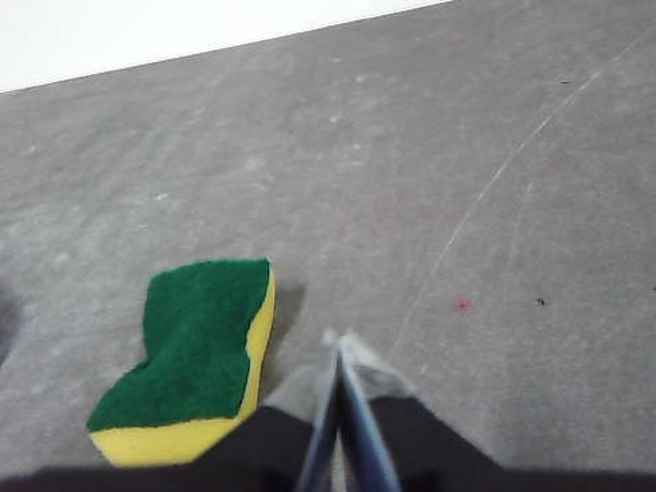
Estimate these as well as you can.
> Distance from the spot at (98, 442) to the sponge at (188, 358)?
49 millimeters
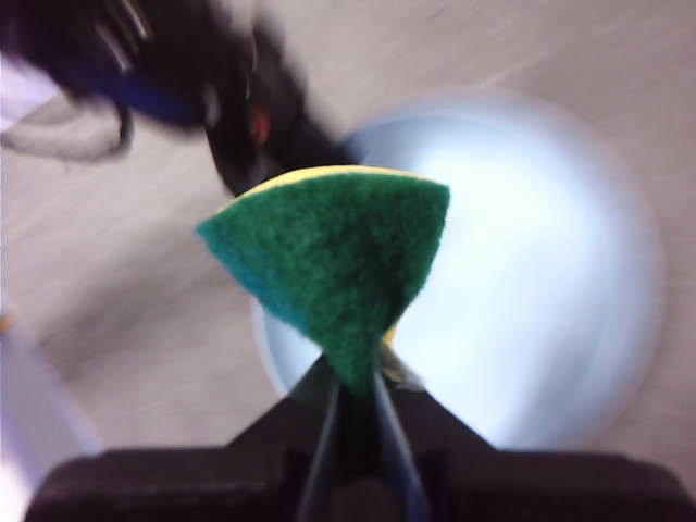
> Distance from the green sponge at (338, 256) to the spot at (52, 463)?
357 millimeters
